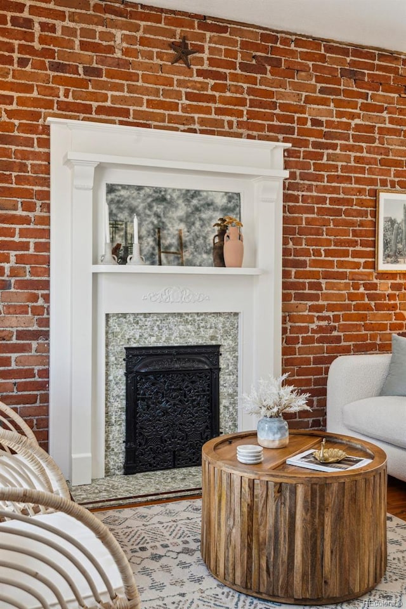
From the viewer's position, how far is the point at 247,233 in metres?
4.10

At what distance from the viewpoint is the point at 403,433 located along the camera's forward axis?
3324 mm

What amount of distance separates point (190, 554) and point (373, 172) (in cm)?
316

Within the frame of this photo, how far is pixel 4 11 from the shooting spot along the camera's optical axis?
349 cm

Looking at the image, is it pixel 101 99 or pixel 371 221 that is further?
pixel 371 221

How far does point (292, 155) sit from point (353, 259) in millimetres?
917

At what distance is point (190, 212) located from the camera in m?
3.92

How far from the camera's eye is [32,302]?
11.8 feet

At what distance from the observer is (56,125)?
357cm

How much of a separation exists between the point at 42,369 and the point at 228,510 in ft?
5.66

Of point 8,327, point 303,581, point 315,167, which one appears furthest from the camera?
point 315,167

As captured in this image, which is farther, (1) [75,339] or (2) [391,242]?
(2) [391,242]

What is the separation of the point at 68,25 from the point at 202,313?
6.47 feet

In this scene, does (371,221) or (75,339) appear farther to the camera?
(371,221)

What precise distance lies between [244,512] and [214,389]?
66.1 inches

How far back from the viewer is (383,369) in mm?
4008

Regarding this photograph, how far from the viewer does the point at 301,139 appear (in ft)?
14.1

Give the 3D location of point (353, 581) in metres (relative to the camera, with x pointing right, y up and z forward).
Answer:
(0.57, -1.05, 2.25)

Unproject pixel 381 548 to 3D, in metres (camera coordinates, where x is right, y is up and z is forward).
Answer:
(0.72, -0.98, 2.39)

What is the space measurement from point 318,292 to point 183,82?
176cm

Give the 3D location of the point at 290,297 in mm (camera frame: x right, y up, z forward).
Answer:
(632, 53, 4297)

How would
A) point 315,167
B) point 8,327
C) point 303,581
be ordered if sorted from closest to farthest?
1. point 303,581
2. point 8,327
3. point 315,167

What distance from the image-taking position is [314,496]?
7.35 feet
